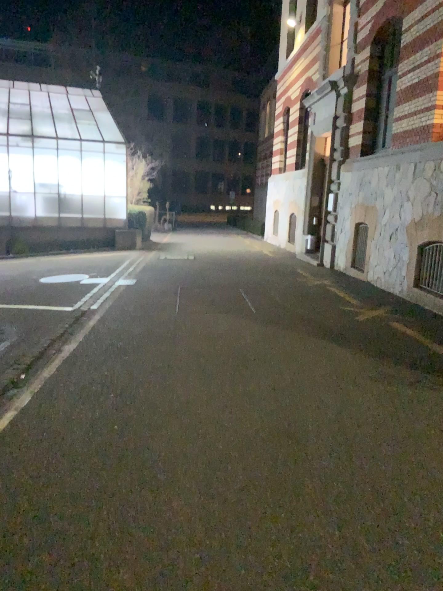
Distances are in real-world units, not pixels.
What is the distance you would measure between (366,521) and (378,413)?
4.48 feet

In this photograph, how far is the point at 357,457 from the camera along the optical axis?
299 centimetres

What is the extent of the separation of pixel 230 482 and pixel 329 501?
20.9 inches

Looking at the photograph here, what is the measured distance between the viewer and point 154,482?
2.68 metres

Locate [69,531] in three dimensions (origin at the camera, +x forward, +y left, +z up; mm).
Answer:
(2273, 697, -1114)

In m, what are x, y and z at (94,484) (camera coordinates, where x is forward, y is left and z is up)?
(2.65, 0.68, -1.05)

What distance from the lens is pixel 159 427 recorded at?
11.0ft

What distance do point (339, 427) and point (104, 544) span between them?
1.82 m

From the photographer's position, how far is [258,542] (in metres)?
2.21

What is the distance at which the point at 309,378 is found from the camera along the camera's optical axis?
170 inches

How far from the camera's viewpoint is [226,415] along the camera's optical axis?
3.57 meters

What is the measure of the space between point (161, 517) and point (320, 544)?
0.76 meters

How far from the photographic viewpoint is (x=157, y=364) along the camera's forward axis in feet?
15.2

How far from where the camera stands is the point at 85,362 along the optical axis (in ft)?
15.4

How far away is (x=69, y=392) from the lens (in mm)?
3971

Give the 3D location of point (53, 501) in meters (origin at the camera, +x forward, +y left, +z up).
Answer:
(2.50, 0.85, -1.07)
